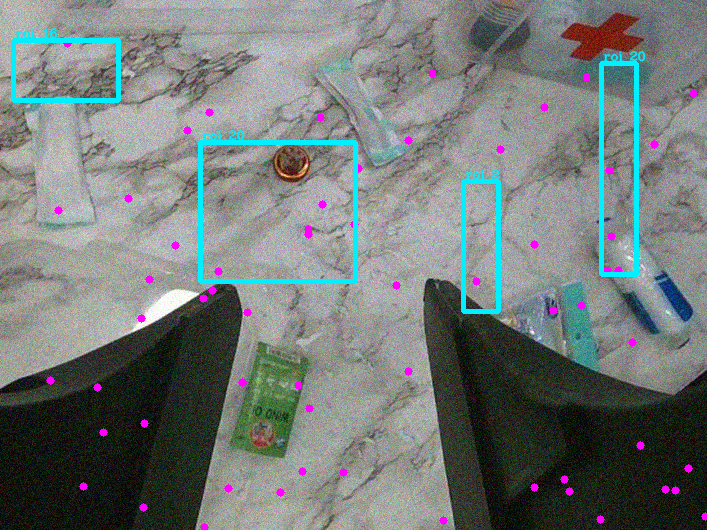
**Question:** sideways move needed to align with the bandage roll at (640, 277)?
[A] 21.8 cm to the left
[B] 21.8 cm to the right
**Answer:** B

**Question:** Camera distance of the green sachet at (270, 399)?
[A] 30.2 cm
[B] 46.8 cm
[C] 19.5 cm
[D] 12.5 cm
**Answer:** A

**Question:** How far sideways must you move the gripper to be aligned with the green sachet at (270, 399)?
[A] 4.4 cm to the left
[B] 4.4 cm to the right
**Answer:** A

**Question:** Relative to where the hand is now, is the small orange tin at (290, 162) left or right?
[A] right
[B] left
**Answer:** B

